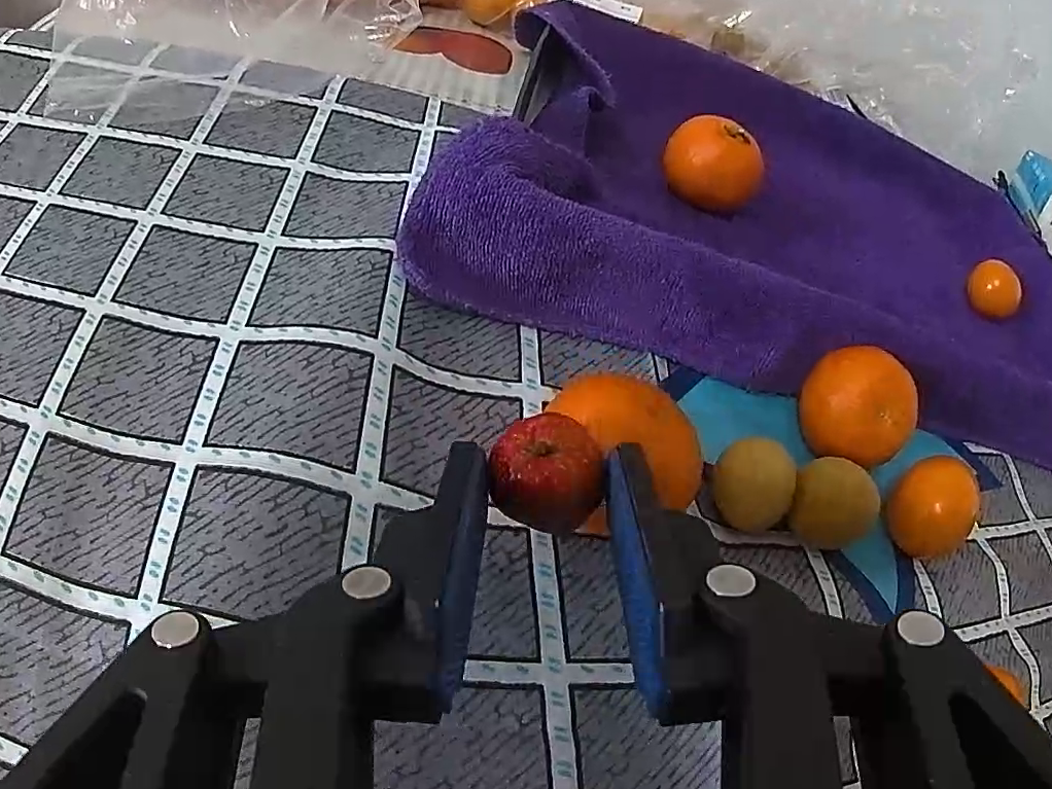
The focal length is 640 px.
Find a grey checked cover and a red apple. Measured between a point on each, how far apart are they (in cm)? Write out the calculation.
Grey checked cover: pixel (60, 383), depth ≈ 12.4 cm
Red apple: pixel (546, 470), depth ≈ 11.7 cm
Difference across the image ≈ 12.3 cm
Depth difference = 12.4 − 11.7 = 0.7 cm
Distance = √(difference across the image² + depth difference²) = √(12.3² + 0.7²) = 12.3 cm
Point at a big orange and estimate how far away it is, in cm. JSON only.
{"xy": [861, 405], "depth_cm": 17.0}
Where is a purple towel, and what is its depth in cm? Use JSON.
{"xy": [552, 224], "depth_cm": 17.4}
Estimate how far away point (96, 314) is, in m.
0.14
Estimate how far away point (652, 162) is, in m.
0.28
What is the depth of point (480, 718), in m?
0.10
